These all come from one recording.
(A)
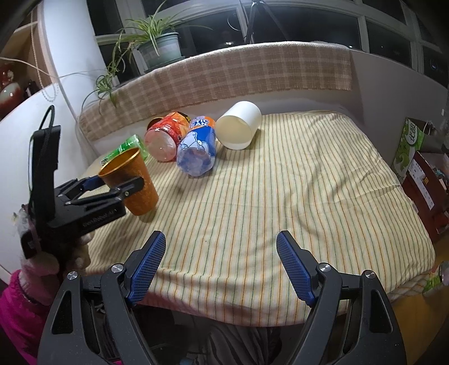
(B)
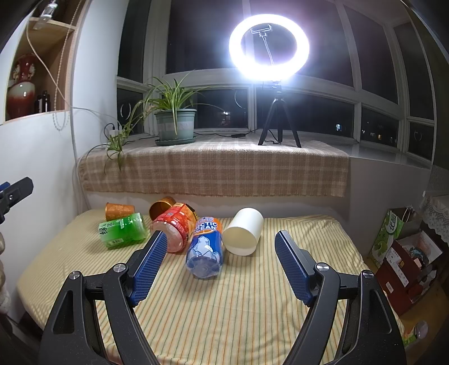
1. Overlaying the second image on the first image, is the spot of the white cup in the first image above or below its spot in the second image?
above
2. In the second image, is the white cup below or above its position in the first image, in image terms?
below
